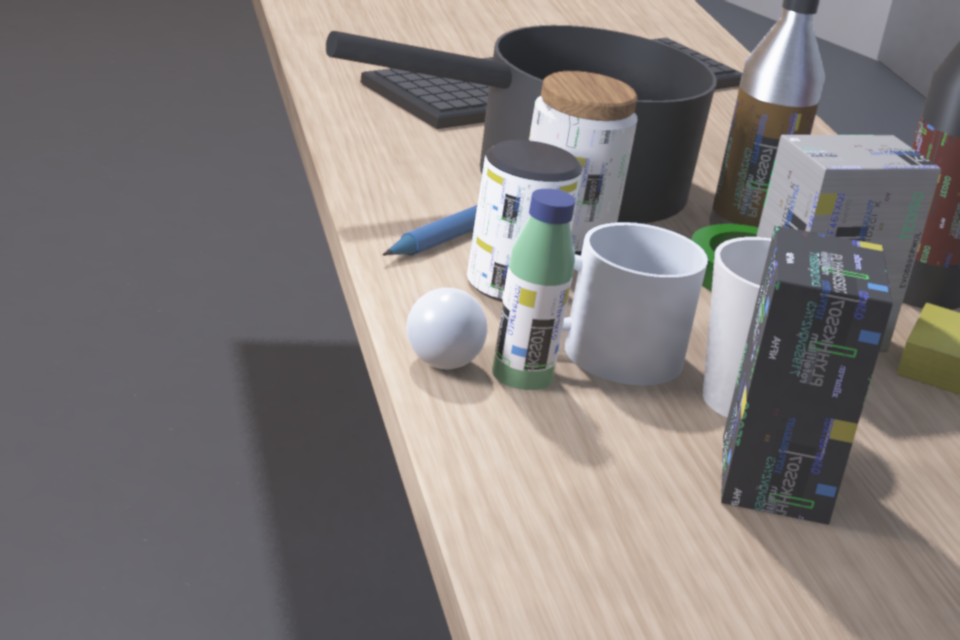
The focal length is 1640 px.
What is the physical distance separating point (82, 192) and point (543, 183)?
1786 mm

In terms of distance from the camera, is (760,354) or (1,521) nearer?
(760,354)

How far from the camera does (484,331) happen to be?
1135 mm

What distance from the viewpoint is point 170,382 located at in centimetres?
231.0

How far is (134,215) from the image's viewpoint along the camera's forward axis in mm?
2781

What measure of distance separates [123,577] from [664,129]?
0.894 meters

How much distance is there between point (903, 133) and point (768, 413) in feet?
9.505

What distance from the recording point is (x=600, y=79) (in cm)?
133.5

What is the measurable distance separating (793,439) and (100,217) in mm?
1941

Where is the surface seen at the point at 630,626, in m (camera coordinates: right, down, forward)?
(0.084, 0.172, 0.919)

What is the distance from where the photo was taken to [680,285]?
1142mm

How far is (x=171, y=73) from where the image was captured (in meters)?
3.421

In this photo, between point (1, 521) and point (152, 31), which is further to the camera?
point (152, 31)

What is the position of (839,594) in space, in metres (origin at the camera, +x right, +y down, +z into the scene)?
(0.214, 0.164, 0.976)

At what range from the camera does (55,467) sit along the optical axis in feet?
6.835

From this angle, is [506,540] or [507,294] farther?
[507,294]

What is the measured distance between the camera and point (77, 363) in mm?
2320
